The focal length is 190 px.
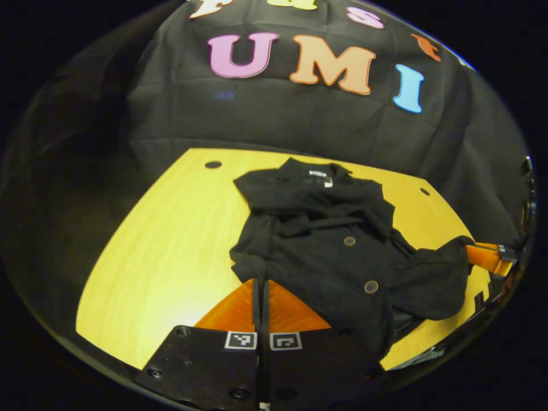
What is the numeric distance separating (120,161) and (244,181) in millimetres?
692

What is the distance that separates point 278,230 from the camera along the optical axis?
0.297 m

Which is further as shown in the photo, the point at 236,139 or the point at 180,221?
the point at 236,139

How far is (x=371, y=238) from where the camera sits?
12.08 inches

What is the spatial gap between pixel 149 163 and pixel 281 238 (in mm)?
854

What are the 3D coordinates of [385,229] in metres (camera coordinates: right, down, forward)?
(0.212, 0.051, 0.295)

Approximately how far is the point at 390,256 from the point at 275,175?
1.135ft

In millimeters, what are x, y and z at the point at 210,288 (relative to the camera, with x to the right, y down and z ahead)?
(-84, 127, 209)

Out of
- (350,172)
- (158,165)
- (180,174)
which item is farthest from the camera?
(158,165)

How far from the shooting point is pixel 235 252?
25.8 centimetres

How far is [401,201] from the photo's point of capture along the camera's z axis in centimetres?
45.8

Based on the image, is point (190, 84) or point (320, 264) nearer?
point (320, 264)

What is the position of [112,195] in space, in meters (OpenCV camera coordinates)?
(-0.698, -0.053, 0.547)

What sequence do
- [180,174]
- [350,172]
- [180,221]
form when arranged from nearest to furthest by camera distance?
[180,221], [180,174], [350,172]

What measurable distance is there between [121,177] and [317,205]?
856 mm

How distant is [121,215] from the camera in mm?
609

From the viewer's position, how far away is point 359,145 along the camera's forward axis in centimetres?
69.9

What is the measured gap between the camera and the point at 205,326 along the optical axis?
0.238ft

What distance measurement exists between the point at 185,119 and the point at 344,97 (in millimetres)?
696

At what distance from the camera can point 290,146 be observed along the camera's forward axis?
750mm

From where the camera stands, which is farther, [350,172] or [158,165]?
[158,165]

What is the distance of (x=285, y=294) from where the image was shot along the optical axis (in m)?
0.117

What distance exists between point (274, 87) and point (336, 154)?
425 millimetres
